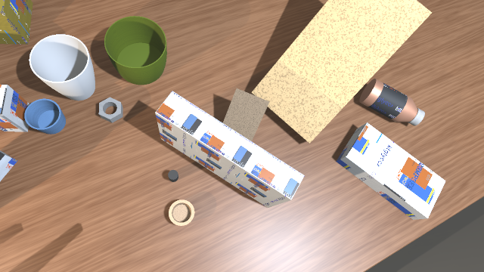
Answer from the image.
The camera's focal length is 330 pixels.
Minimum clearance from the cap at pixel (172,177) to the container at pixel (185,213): 3 centimeters
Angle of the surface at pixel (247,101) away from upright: 44°
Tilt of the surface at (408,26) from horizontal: 34°
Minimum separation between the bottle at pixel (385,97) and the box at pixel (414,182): 4 centimeters
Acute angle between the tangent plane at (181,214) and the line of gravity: 90°
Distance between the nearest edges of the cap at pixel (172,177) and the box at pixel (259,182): 3 centimeters
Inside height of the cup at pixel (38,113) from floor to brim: 3 centimeters
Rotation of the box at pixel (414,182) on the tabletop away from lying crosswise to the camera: 36°
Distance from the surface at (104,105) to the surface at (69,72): 8 centimeters
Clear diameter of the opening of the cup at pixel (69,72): 7 centimeters
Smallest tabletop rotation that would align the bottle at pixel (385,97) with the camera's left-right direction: 27°
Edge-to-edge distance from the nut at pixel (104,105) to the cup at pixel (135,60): 4 centimeters
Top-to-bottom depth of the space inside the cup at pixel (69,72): 9 centimeters
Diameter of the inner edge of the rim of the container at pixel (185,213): 3 centimeters
